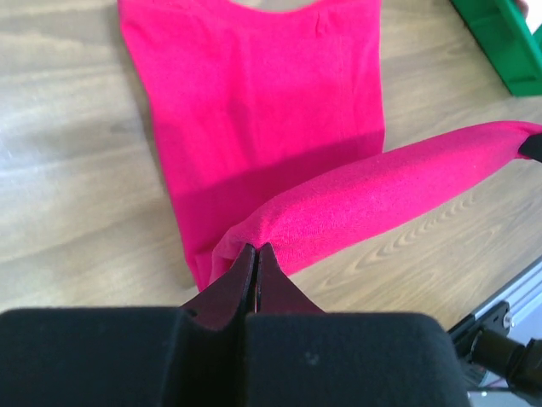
Of the spot at [245, 79] and the spot at [400, 183], the camera is closer to the spot at [400, 183].
Of the spot at [235, 267] and the spot at [216, 357], the camera is closer to the spot at [216, 357].
Of the spot at [39, 206] and the spot at [487, 319], the camera is closer to the spot at [39, 206].
Looking through the camera, the spot at [152, 69] is about 247 mm away.
The distance from the spot at [216, 357] to the spot at [39, 206] is 236 mm.
